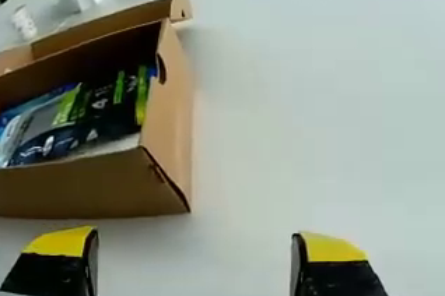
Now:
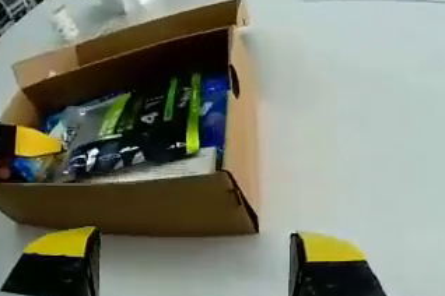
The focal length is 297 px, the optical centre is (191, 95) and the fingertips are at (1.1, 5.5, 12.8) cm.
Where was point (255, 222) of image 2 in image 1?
[184, 201]
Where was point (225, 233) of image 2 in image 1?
[159, 213]
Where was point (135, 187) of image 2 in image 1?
[68, 167]
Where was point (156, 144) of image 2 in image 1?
[108, 126]
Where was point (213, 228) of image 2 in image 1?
[146, 207]
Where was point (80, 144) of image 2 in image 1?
[35, 134]
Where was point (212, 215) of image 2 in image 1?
[138, 193]
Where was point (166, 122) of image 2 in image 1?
[115, 106]
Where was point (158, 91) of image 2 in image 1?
[107, 81]
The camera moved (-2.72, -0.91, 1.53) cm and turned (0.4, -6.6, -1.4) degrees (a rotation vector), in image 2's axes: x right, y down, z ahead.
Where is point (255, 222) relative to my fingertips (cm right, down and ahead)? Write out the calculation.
In image 1: (184, 201)
Lens distortion: too large to triangulate
Depth ≈ 19.1 cm
Right of the camera ≈ 4.5 cm
Down from the camera ≈ 8.9 cm
Offset = (right, down, depth) - fingertips = (4.5, 8.9, 19.1) - (1.1, 5.5, 12.8) = (3.4, 3.4, 6.3) cm
Would the fingertips close on that exact spot? no
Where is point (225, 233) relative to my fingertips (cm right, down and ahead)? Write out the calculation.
In image 1: (159, 213)
Lens distortion: too large to triangulate
Depth ≈ 20.4 cm
Right of the camera ≈ 2.6 cm
Down from the camera ≈ 10.4 cm
Offset = (right, down, depth) - fingertips = (2.6, 10.4, 20.4) - (1.1, 5.5, 12.8) = (1.5, 4.9, 7.6) cm
Would the fingertips close on that exact spot? no
